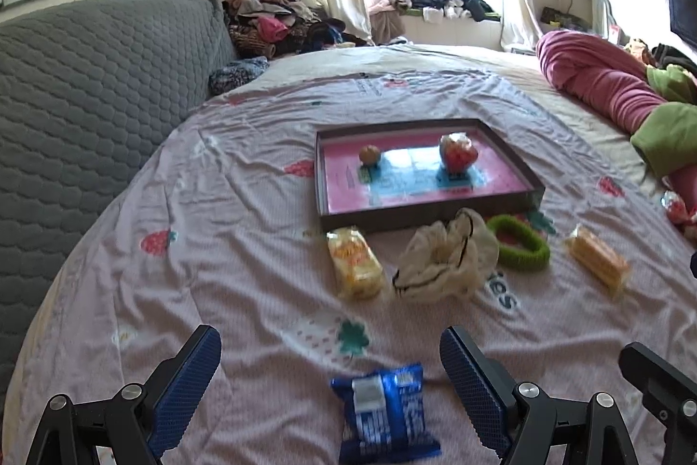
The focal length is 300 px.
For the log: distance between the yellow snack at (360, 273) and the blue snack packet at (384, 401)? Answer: 0.122 m
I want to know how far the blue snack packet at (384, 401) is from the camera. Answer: 0.185 m
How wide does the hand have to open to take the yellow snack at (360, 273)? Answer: 0.040 m
